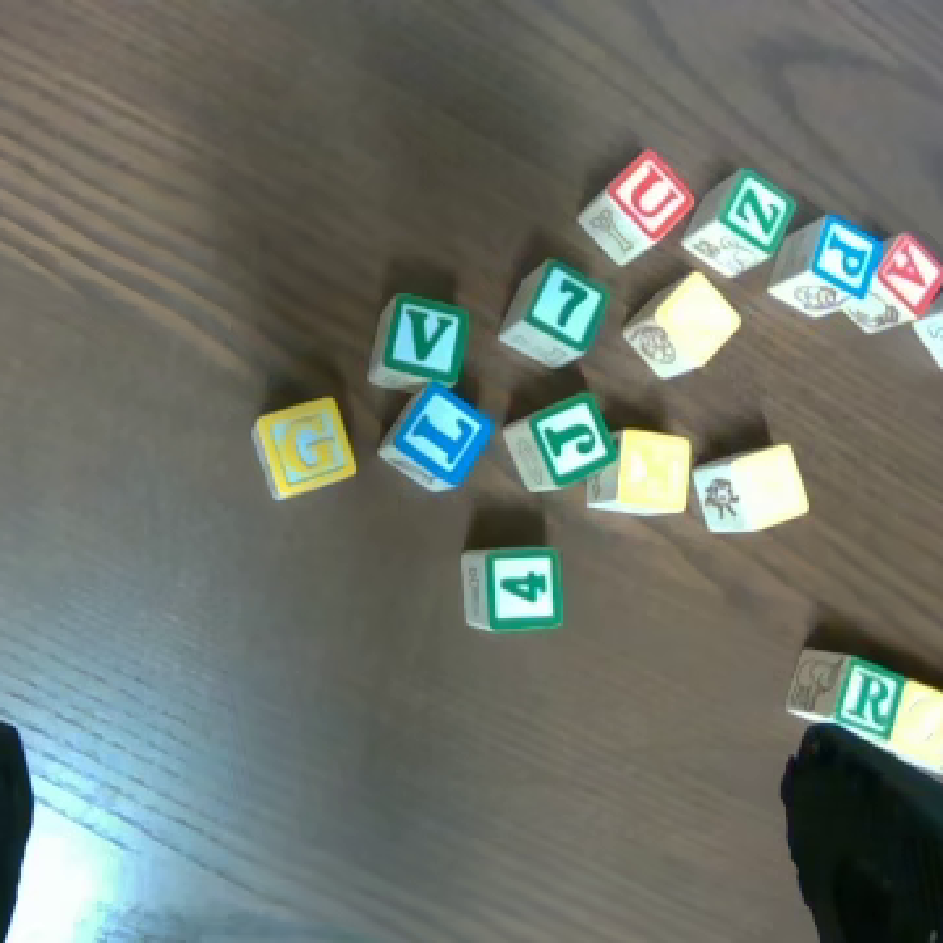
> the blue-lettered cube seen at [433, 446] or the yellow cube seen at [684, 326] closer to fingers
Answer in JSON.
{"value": "blue-lettered cube"}
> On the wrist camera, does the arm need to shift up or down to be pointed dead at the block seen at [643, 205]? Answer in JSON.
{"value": "up"}
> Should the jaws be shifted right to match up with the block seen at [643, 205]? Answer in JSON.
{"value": true}
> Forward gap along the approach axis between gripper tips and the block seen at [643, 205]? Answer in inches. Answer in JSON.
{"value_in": 11.5}
